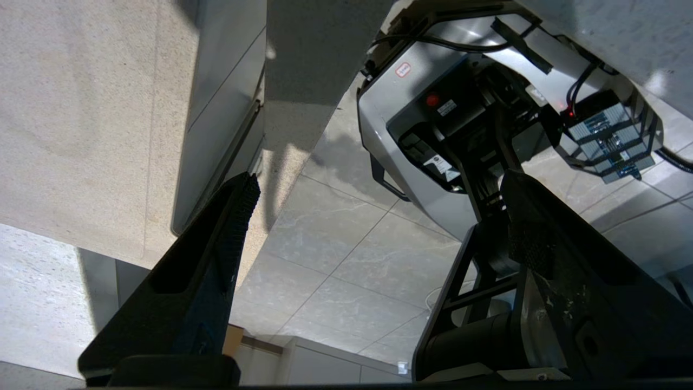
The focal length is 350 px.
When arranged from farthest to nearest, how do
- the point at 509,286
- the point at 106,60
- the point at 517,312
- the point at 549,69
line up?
the point at 549,69
the point at 509,286
the point at 517,312
the point at 106,60

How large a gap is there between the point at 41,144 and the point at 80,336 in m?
0.295

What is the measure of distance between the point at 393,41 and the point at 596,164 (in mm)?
508

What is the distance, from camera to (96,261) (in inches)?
10.36

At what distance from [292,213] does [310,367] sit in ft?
4.197

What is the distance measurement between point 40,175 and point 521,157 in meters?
1.028

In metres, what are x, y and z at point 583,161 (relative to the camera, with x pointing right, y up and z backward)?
(0.524, 0.073, -0.778)

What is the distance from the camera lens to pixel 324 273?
174.0 centimetres

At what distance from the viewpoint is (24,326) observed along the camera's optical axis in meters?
0.370

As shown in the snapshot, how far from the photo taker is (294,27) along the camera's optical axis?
112mm

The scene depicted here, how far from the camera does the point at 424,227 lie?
138.2 cm

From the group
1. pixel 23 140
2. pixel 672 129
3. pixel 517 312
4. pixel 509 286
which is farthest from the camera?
pixel 672 129

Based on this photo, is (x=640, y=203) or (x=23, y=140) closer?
(x=23, y=140)

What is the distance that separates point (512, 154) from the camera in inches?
29.08

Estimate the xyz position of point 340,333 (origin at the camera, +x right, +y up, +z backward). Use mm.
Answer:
(-49, -864, -2189)

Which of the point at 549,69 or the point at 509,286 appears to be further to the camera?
the point at 549,69

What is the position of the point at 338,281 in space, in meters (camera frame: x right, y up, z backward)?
(-0.048, -0.438, -1.768)

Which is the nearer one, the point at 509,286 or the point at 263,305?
the point at 509,286

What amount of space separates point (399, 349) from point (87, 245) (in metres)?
2.257

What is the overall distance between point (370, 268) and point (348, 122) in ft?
2.596

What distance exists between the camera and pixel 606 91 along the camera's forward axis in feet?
2.234

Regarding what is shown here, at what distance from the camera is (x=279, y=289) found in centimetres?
191.8

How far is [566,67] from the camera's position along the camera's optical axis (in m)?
0.672
